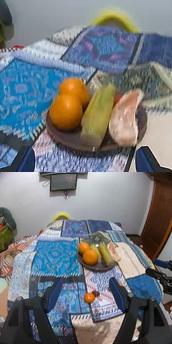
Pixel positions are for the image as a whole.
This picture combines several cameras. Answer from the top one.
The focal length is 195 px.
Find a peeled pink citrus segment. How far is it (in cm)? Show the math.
Location: (125, 119)
Edges: (110, 116), (135, 118)
Span in the image = √((135 − 110)² + (118 − 116)²) = 25 px
True span ≈ 4.1 cm
Depth = focal length × true span / span in the image = 195 × 4.1 / 25 = 32.0 cm
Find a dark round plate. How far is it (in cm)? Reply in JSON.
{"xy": [70, 141], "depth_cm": 32.0}
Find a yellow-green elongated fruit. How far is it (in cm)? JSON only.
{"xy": [98, 113], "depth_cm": 30.1}
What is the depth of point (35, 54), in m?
0.599
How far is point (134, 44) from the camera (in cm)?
63.5
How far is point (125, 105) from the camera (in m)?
0.322
